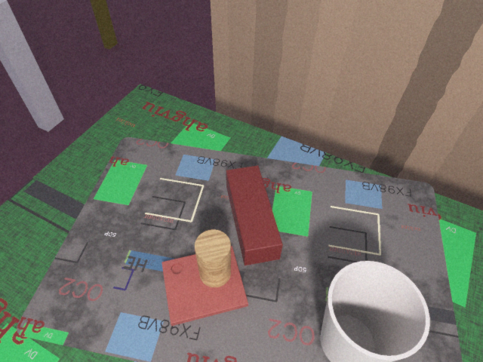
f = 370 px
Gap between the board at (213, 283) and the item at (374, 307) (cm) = 7.7
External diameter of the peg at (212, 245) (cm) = 3.5
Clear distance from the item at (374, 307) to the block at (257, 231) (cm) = 7.7
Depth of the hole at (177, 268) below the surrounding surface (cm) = 0.3
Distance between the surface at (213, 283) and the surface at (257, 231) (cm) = 7.2
